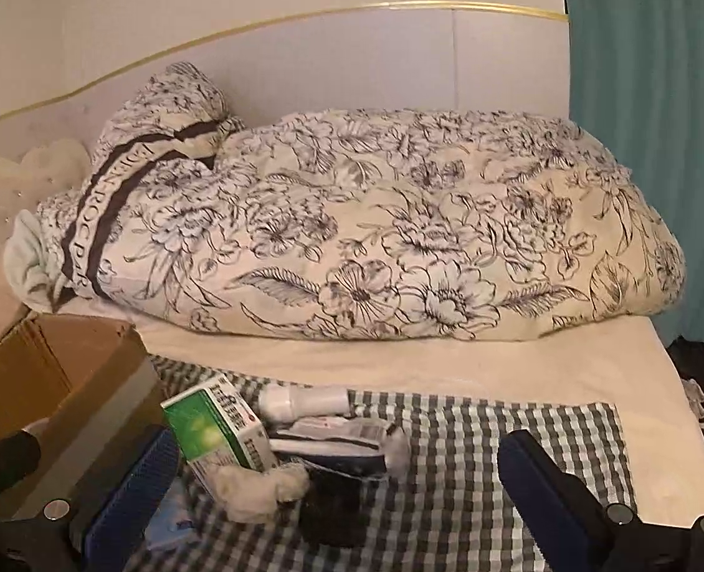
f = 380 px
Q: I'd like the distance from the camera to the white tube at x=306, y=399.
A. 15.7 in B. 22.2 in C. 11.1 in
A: A
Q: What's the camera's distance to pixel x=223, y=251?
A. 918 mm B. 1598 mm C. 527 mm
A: C
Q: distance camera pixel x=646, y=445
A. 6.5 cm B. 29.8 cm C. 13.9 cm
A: B
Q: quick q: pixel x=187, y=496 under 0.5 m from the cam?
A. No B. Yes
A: B
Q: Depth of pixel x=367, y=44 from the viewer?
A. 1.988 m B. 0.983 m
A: B
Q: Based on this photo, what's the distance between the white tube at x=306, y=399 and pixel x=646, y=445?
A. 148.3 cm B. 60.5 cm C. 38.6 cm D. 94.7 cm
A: C
